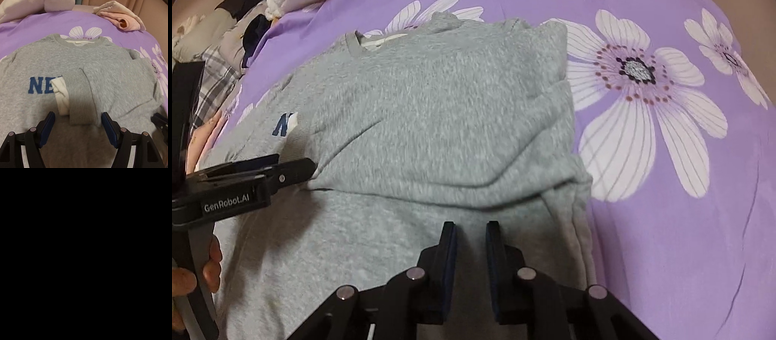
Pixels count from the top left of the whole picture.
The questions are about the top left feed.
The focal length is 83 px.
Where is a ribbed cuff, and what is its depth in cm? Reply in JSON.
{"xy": [80, 101], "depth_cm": 11.7}
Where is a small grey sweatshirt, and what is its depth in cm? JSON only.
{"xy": [38, 64], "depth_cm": 15.7}
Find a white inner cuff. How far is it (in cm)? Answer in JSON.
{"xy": [61, 99], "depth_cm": 12.0}
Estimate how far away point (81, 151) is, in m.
0.092
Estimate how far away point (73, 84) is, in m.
0.126
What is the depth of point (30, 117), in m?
0.105
